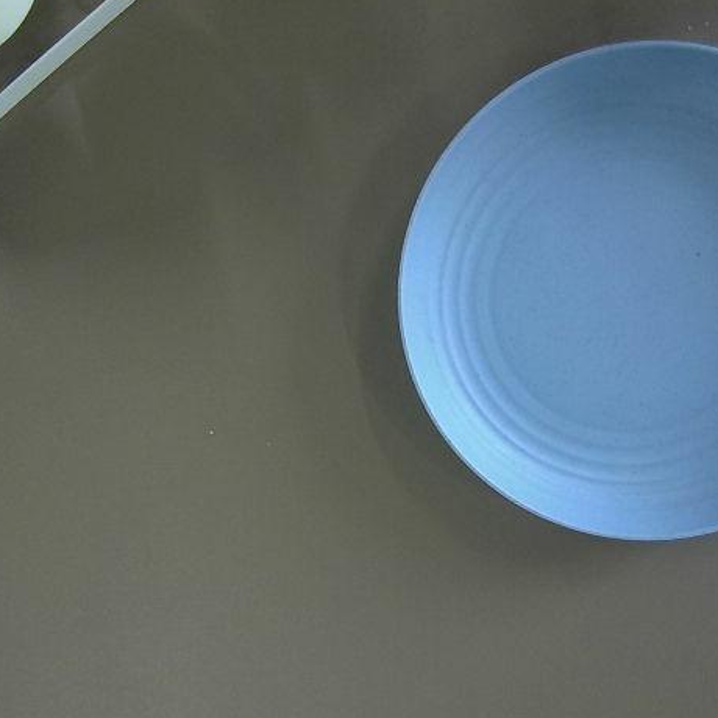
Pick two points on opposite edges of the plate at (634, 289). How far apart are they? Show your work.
True size ≈ 22.9 cm
Opposite edges: (625, 42), (625, 539)
Size in the image = 539 - 42 = 497 px
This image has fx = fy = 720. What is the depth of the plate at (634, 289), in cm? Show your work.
Depth = focal length · true size / size in the image = 720 · 22.9 / 497 = 33.2 cm
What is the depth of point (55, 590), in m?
0.384
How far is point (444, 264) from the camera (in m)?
0.351
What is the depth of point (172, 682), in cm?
38.2
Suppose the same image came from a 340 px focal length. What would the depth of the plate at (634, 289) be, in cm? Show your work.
Depth = focal length · true size / size in the image = 340 · 22.9 / 497 = 15.7 cm
